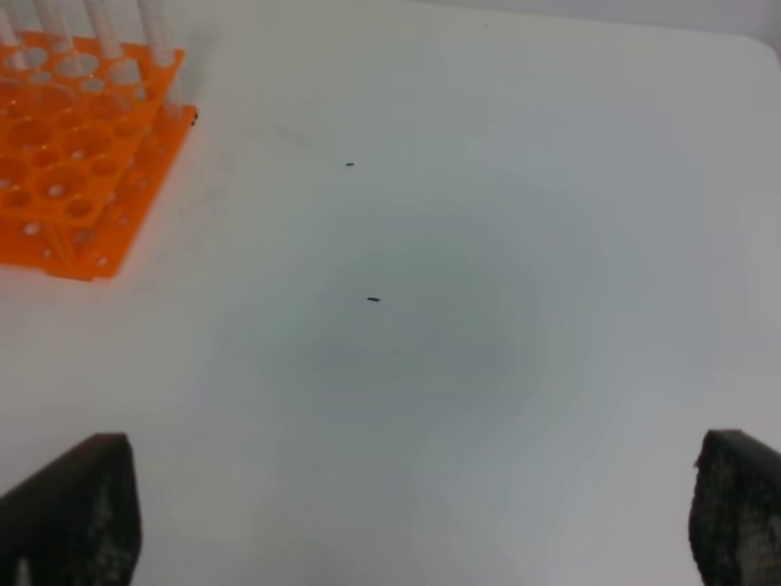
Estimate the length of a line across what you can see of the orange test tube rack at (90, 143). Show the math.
Actual size ≈ 15.2 cm
Opposite edges: (98, 44), (98, 276)
Size in pixels = 276 - 44 = 232 px
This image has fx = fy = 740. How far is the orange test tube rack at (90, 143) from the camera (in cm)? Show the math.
Distance from the camera = focal length × actual size / size in pixels = 740 × 15.2 / 232 = 48.5 cm
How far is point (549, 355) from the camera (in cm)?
43.7
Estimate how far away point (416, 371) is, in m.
0.43
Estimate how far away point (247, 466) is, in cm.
38.8
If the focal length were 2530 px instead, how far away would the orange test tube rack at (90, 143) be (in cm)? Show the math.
Distance from the camera = focal length × actual size / size in pixels = 2530 × 15.2 / 232 = 165.8 cm
